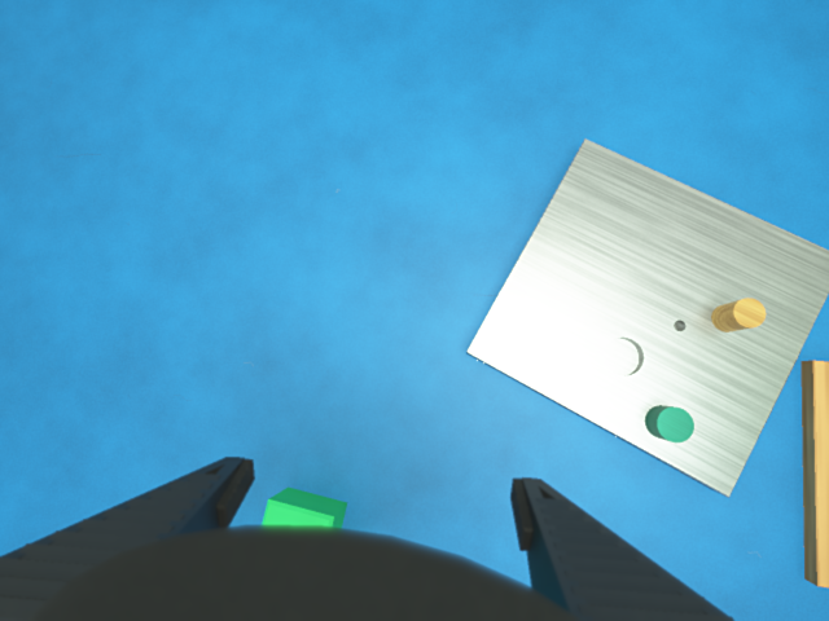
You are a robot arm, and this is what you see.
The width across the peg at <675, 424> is 1.4 cm.
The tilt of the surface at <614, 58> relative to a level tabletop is 0°.
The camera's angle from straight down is 10°.
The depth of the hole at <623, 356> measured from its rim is 0.6 cm.
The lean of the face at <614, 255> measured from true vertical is 90°.
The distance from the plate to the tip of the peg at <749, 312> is 1.8 cm.
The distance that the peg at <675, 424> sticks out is 1.4 cm.
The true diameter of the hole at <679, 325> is 0.5 cm.
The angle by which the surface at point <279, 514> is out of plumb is 89°.
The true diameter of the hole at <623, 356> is 1.7 cm.
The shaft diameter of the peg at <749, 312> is 1.2 cm.
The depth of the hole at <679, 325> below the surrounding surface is 0.9 cm.
